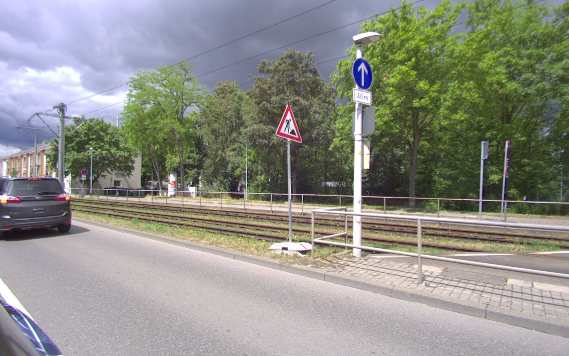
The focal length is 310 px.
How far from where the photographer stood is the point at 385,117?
1734 centimetres

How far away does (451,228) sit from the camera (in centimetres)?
1049

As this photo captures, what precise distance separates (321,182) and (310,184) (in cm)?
692

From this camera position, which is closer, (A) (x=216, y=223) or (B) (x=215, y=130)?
(A) (x=216, y=223)

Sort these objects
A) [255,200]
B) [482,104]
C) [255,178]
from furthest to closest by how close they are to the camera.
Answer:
[255,178] > [255,200] > [482,104]

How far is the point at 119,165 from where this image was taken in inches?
1990

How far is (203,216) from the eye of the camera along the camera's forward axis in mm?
15103

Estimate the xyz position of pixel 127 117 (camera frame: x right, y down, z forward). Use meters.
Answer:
(-16.64, -6.25, 32.54)

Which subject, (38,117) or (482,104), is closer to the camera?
(482,104)

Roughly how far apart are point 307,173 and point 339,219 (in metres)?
17.4

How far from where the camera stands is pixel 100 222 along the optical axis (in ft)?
35.6

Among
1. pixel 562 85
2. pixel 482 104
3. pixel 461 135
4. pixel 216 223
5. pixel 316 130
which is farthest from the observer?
pixel 316 130

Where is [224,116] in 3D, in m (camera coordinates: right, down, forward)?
(-6.85, -6.83, 35.27)

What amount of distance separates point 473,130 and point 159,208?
21034mm

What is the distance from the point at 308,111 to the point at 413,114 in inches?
297

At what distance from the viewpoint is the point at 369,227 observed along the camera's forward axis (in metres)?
11.6

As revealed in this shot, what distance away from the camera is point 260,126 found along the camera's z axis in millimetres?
22998

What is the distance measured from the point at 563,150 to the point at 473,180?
682 centimetres

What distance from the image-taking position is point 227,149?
3621 cm

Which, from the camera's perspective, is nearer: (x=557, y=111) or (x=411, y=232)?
(x=411, y=232)

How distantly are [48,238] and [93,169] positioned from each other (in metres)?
45.8

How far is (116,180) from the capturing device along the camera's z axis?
55.5 metres

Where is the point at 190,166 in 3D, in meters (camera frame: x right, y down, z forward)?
(-14.42, -1.66, 47.43)
